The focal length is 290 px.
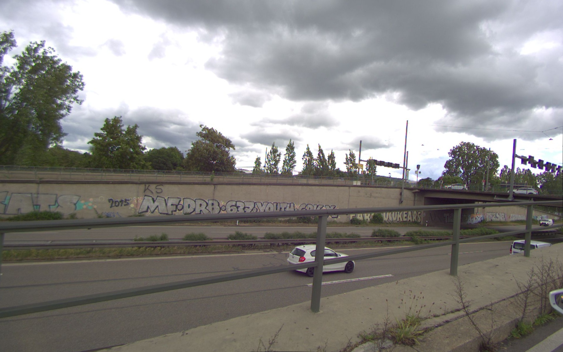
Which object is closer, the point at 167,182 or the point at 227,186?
the point at 167,182

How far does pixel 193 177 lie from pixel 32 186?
17.0 metres

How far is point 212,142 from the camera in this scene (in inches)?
1789

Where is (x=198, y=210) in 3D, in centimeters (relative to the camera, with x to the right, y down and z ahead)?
(-985, 363, 3356)

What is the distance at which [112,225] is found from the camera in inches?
1015

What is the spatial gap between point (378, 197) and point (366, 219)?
467cm

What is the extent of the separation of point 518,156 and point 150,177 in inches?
2173

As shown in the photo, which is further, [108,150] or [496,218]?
[496,218]

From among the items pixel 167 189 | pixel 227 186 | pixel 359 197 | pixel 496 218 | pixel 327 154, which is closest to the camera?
pixel 167 189

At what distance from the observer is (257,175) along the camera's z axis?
146 feet

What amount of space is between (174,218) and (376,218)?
32387 mm

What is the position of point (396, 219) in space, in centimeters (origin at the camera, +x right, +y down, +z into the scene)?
(2037, 717, 5205)

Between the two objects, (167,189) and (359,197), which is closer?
(167,189)

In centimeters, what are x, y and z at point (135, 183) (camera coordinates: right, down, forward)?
(-1541, 50, 2992)

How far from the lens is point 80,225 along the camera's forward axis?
79.5 ft

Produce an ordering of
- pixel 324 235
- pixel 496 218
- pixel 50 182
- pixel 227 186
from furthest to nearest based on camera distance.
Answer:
pixel 496 218 → pixel 227 186 → pixel 50 182 → pixel 324 235

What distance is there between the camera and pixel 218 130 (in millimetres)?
44193

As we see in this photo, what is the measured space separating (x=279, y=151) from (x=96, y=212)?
36.0 metres

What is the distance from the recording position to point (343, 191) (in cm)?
4539

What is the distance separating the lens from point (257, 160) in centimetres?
4951

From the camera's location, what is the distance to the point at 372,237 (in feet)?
90.0

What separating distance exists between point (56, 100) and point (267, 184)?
30190 mm

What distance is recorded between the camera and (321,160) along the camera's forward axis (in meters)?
64.5
